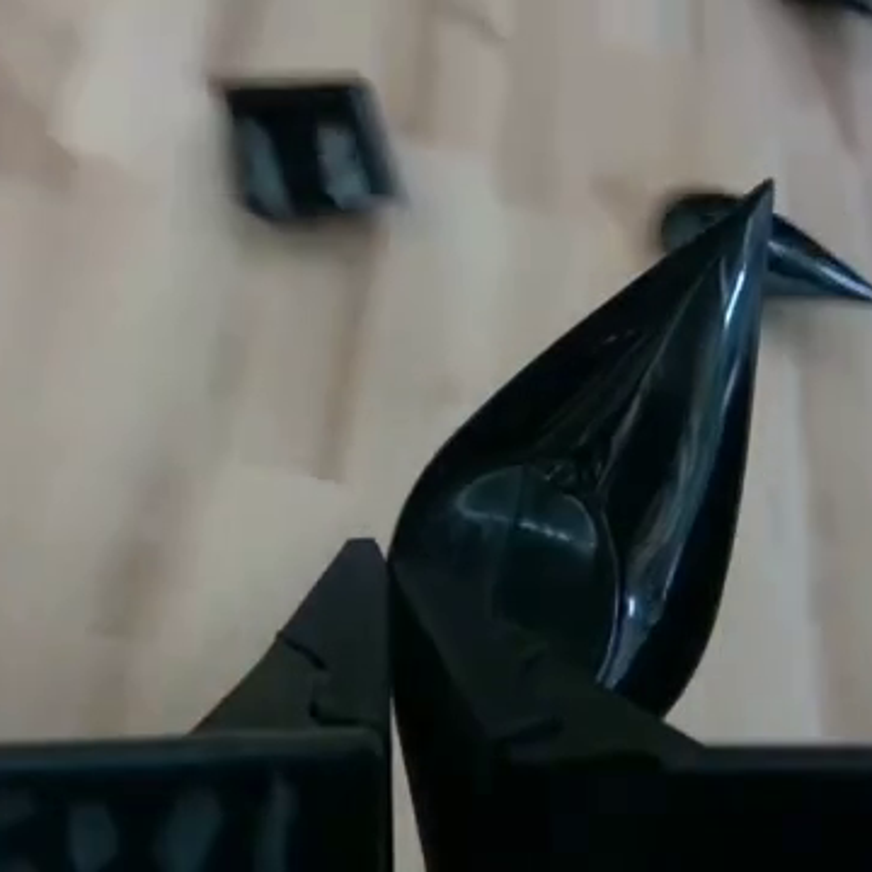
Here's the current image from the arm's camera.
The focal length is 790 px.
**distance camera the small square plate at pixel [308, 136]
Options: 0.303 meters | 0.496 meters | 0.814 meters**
0.303 meters

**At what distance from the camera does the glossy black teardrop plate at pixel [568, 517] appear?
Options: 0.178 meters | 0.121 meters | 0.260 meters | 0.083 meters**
0.121 meters

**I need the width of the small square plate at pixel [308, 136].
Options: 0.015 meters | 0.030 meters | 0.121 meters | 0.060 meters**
0.060 meters

